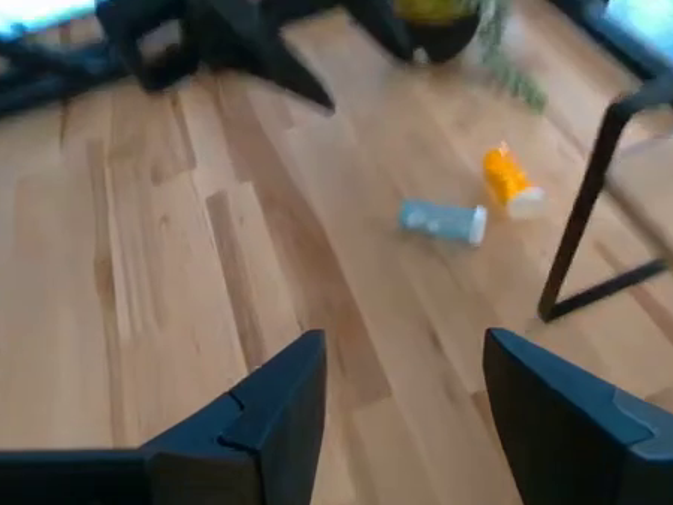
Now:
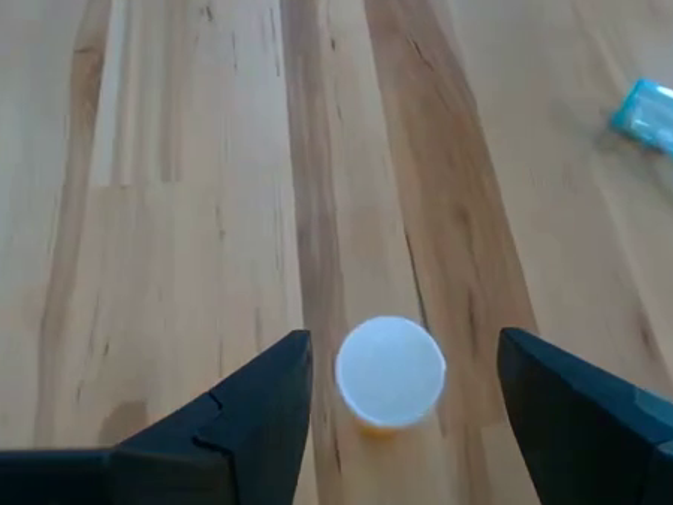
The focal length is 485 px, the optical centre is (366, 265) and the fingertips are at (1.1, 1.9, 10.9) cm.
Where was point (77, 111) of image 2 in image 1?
[103, 299]
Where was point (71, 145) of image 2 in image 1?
[104, 320]
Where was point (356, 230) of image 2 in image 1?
[271, 328]
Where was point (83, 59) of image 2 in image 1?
[103, 267]
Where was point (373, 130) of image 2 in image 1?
[271, 268]
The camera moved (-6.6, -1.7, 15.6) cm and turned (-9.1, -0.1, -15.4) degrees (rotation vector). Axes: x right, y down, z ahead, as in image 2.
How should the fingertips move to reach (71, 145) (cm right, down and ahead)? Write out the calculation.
Match in image 1: (104, 320)
Lens distortion: small
With the camera's turn undone = (104, 320) rotated by (9.1, 0.1, 15.4) degrees = (109, 172)
Parallax in x = 109 − 71 = 38 px
Pixels from centre = 109 − 366 = -257 px
Depth = (focal length × move right − pixels from centre × move ahead) / parallax = (485 × (-6.6) − (-257) × 15.6) / 38 = (-3201 − (-4009.2)) / 38 = 808.2 / 38 = 21.3 cm
Right of the camera = (x − centre x) × depth / focal length = (71 − 366) × 21.3 / 485 = -13.0 cm
Down from the camera = (y − centre y) × depth / focal length = (145 − 265) × 21.3 / 485 = -5.3 cm
Offset = (right, down, depth) − fingertips = (-13.0, -5.3, 21.3) − (1.1, 1.9, 10.9) = (-14.1, -7.2, 10.4) cm
Between the fingers? no
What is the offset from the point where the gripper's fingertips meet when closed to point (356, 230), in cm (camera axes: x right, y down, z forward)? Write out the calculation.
Match in image 1: (271, 328)
Lens distortion: small
With the camera's turn undone = (271, 328) rotated by (9.1, 0.1, 15.4) degrees = (269, 224)
Parallax in x = 269 − 356 = -87 px
Pixels from centre = 269 − 366 = -97 px
Depth = (focal length × move right − pixels from centre × move ahead) / parallax = (485 × (-6.6) − (-97) × 15.6) / (-87) = (-3201 − (-1513.2)) / (-87) = -1687.8 / (-87) = 19.4 cm
Right of the camera = (x − centre x) × depth / focal length = (356 − 366) × 19.4 / 485 = -0.4 cm
Down from the camera = (y − centre y) × depth / focal length = (230 − 265) × 19.4 / 485 = -1.4 cm
Offset = (right, down, depth) − fingertips = (-0.4, -1.4, 19.4) − (1.1, 1.9, 10.9) = (-1.5, -3.3, 8.5) cm
Between the fingers? no
